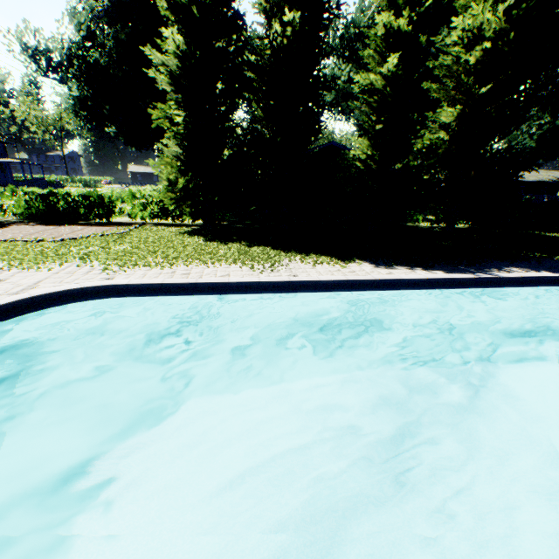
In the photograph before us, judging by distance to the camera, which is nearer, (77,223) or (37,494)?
(37,494)

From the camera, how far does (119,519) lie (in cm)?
469

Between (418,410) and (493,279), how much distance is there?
498 centimetres

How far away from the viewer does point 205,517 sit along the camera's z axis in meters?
4.68

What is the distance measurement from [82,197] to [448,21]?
88.7 feet

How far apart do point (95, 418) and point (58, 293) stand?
10.2ft

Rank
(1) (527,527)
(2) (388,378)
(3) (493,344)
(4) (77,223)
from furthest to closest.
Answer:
(4) (77,223), (3) (493,344), (2) (388,378), (1) (527,527)

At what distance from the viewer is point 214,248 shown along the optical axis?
10.9 m

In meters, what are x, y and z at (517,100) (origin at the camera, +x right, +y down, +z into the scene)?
(11.98, -9.03, 14.06)

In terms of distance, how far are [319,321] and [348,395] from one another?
212 cm

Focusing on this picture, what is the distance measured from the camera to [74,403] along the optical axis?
7.21 m

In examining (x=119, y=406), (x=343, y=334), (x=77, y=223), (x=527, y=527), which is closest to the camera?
(x=527, y=527)

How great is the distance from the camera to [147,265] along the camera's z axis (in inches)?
336

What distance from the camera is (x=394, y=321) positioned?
28.6ft

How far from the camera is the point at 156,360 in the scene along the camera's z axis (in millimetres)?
7906

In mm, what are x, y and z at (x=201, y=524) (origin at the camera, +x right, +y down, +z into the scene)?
(-1284, 4023, 4590)

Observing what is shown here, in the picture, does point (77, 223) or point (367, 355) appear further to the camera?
point (77, 223)

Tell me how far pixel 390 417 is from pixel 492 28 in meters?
17.9

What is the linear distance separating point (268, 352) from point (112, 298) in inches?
176

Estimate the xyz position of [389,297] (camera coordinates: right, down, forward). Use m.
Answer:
(3.31, 0.54, 8.38)

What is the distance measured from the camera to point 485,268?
31.7ft

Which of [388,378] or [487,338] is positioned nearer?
[388,378]

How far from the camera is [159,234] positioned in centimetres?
1300
